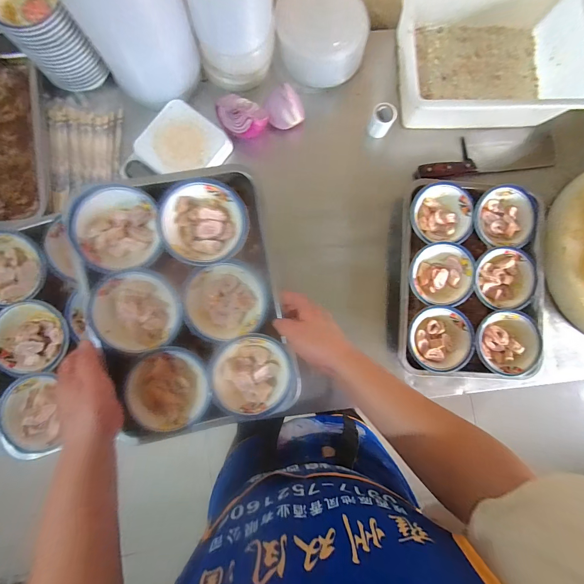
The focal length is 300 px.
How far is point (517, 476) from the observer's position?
304 millimetres

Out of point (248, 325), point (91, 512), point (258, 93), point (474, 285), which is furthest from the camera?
point (258, 93)

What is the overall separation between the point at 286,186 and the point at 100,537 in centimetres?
59.5

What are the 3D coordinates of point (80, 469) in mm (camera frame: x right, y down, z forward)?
(-234, 196, 337)

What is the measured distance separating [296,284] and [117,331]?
326mm

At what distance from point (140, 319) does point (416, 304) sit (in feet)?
1.682

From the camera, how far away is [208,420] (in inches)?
18.02

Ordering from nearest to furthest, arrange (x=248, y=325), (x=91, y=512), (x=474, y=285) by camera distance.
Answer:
1. (x=91, y=512)
2. (x=248, y=325)
3. (x=474, y=285)

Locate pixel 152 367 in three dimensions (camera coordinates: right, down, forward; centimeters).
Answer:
(-20.9, 11.3, 45.5)

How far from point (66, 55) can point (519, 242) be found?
913 millimetres

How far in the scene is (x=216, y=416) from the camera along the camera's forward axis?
1.505 feet

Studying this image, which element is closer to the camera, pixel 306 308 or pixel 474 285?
pixel 306 308

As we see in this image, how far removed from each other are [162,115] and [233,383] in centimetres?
52.6

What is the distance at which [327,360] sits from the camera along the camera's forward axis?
0.395 metres

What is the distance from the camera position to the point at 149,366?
0.452 m

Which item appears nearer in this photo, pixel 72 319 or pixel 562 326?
pixel 72 319

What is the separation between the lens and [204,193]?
47.5cm

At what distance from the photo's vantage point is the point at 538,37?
0.652m

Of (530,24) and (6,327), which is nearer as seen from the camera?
(6,327)

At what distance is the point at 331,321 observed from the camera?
41.5cm

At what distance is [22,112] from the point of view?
60.7 cm

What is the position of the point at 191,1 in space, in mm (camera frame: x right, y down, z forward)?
(-162, -469, 491)

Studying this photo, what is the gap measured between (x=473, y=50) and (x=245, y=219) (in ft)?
2.100
